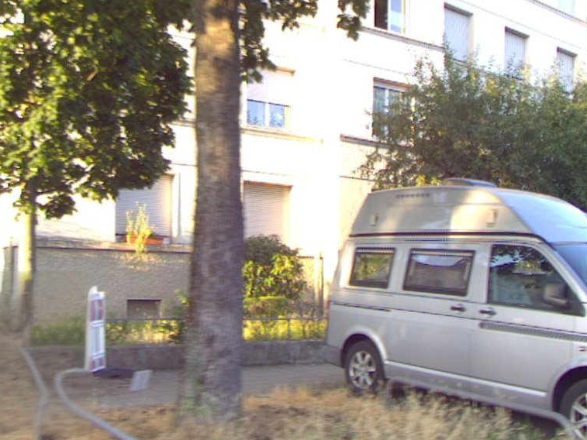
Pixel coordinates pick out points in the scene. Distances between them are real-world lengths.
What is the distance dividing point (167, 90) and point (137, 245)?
616 cm

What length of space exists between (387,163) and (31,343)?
39.8ft

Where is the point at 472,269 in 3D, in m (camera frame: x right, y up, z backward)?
(1.82, -0.50, -8.12)

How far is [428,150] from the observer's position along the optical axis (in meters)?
19.1

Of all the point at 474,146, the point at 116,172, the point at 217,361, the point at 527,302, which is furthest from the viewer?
the point at 474,146

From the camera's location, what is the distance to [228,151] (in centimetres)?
667

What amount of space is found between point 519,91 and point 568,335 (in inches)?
467

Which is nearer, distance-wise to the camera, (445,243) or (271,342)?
(445,243)

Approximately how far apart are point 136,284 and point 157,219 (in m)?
1.68

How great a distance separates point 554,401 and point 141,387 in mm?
4260

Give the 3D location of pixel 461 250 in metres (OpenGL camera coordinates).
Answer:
(2.10, -0.39, -10.01)

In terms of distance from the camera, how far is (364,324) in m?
9.15

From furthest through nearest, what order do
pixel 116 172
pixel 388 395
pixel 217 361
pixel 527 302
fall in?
pixel 116 172 > pixel 388 395 > pixel 527 302 > pixel 217 361

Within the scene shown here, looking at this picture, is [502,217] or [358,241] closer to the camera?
[502,217]

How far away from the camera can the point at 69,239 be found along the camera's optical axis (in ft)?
56.0

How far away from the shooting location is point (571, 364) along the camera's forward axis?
23.8 ft

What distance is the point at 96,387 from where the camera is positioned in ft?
27.1

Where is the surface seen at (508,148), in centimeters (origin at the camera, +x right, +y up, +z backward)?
(438, 141, -1656)

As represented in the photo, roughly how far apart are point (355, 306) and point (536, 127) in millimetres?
9694

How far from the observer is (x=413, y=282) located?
28.8 ft

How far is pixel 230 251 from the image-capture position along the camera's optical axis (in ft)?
21.6

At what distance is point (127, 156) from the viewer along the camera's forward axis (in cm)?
1307

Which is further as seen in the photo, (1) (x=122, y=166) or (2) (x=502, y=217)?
(1) (x=122, y=166)
